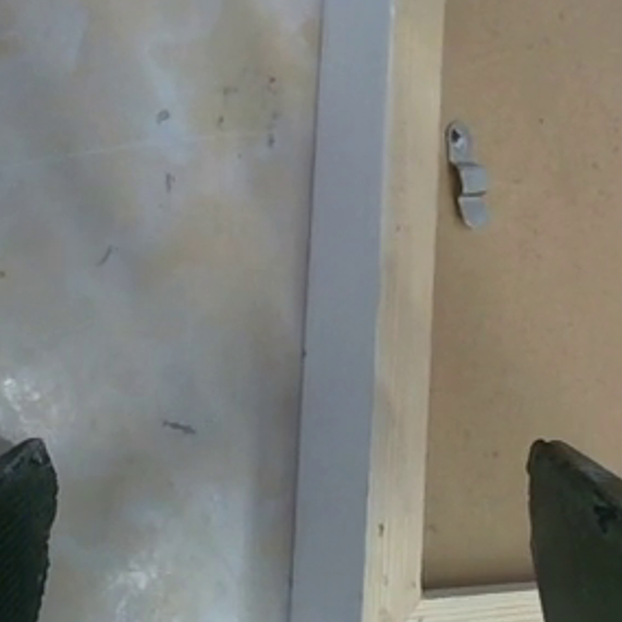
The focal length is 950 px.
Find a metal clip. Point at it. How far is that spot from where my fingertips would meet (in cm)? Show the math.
Where the fingertips would meet: at (291, 467), depth: about 14.9 cm
Metal clip: at (471, 178), depth: about 20.7 cm
Forward = object depth - fingertip depth = 20.7 - 14.9 = 5.8 cm
Right of the fingertips: about 3.9 cm
Down from the fingertips: about -5.5 cm
Distance = sqrt(forward^2 + right^2 + down^2) = sqrt(5.8^2 + 3.9^2 + (-5.5)^2) = 8.9 cm
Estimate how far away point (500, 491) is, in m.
0.209
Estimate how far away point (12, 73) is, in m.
0.154
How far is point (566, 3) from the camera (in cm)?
24.1
